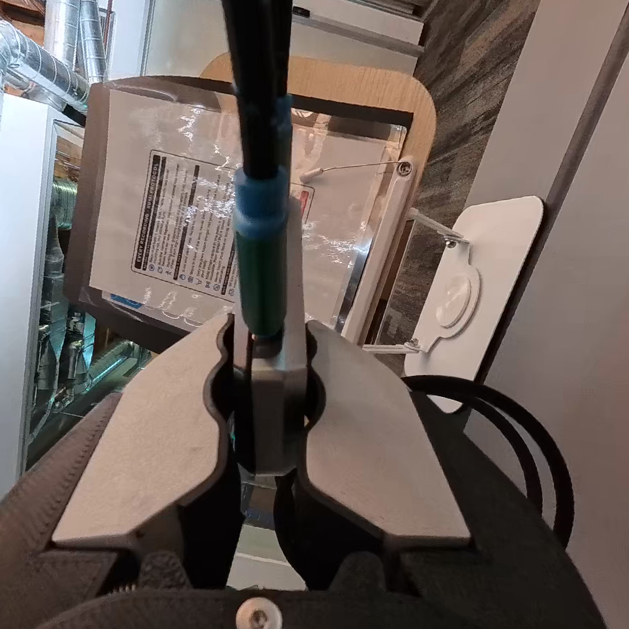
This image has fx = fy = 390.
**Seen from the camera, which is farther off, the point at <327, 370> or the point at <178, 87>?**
The point at <178, 87>

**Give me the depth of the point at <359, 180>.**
367 millimetres

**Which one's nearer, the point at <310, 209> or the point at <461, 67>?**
The point at <310, 209>

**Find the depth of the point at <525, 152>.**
444 millimetres

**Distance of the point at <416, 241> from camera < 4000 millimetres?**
Yep

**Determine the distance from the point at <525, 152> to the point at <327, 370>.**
437 millimetres

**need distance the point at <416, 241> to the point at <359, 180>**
2418 millimetres

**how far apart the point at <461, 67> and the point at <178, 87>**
2932 millimetres

